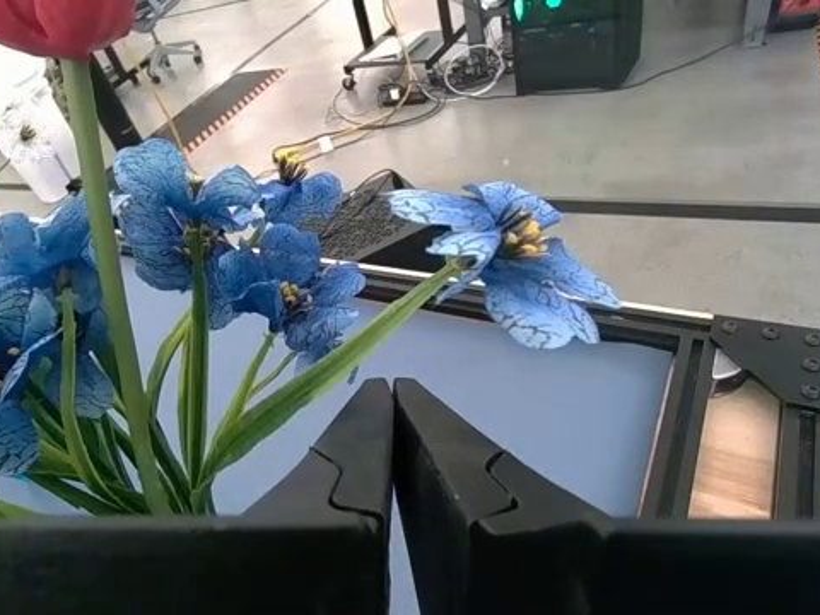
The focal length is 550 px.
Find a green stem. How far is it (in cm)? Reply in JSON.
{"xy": [193, 236], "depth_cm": 11.7}
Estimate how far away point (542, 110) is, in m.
2.38
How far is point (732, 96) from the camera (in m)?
2.02
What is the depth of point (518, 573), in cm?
4.8
